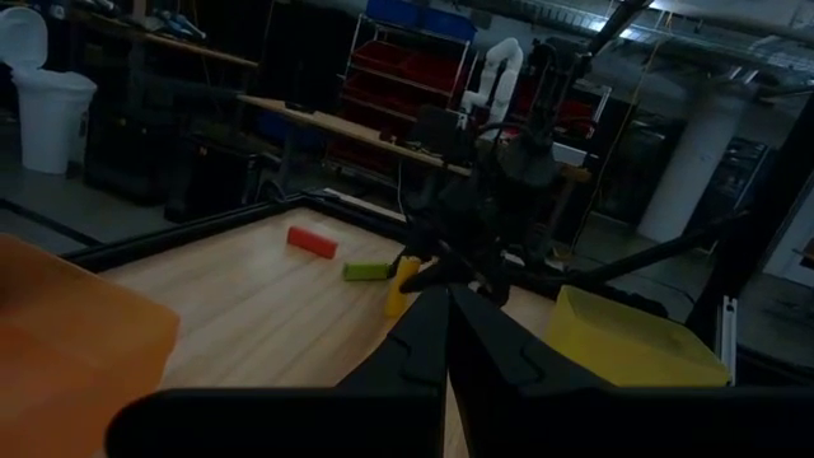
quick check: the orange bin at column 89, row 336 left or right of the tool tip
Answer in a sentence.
Aligning the TCP with the orange bin at column 89, row 336 requires a shift to the left.
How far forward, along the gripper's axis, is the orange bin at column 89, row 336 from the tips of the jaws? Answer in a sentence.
Along the gripper's pointing direction, the orange bin at column 89, row 336 lies ahead of the fingertips by 16.1 cm.
